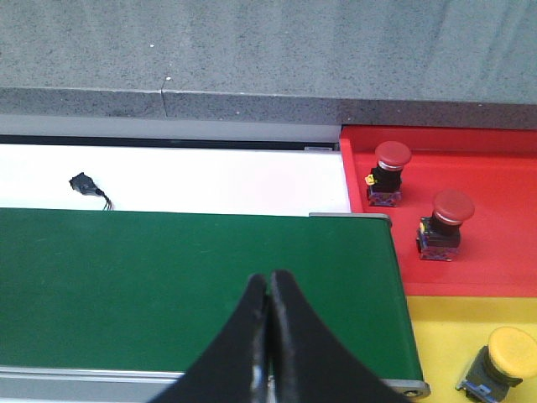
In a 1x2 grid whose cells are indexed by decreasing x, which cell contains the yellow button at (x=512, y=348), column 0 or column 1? Column 0
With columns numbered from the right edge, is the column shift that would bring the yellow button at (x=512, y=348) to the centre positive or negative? Positive
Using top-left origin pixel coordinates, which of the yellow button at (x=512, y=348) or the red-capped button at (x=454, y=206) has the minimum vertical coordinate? The red-capped button
